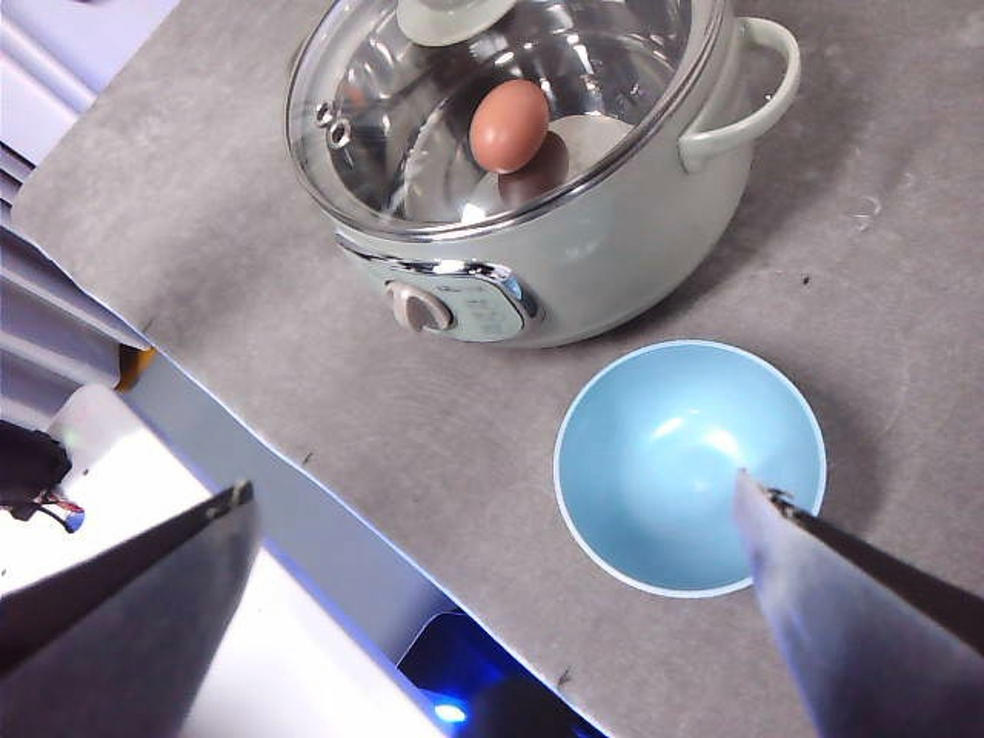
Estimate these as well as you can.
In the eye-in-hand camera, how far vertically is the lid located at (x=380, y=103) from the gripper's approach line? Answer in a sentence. Jog 0.069m up.
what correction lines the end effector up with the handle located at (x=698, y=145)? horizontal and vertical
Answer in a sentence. Translate 0.086m to the right and 0.053m up.
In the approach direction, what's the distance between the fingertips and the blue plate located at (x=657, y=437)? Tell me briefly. Roughly 0.213m ahead of the tips.
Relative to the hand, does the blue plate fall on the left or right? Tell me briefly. The blue plate? right.
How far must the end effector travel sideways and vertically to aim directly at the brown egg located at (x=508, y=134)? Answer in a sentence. It needs 0.003m to the right and 0.053m up.
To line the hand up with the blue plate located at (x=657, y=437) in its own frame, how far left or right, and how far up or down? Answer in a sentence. Move 0.081m to the right and 0.095m down.
